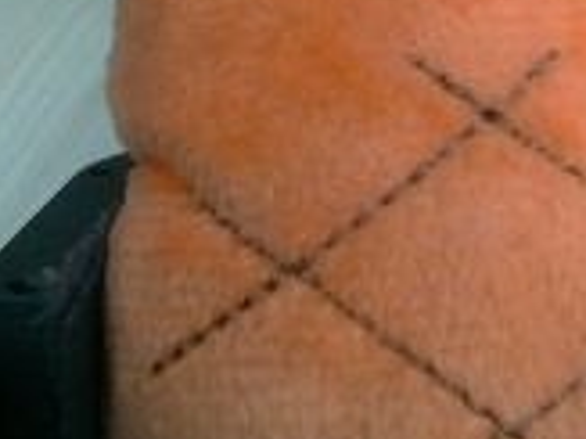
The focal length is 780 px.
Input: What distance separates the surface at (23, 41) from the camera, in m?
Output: approx. 0.26 meters
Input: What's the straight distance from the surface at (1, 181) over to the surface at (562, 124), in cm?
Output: approx. 22 centimeters
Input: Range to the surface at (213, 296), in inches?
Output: approx. 3 inches
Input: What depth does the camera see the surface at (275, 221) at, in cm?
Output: approx. 7 centimeters
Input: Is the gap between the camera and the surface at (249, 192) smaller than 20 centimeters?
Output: yes
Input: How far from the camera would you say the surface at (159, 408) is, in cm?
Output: approx. 7 centimeters
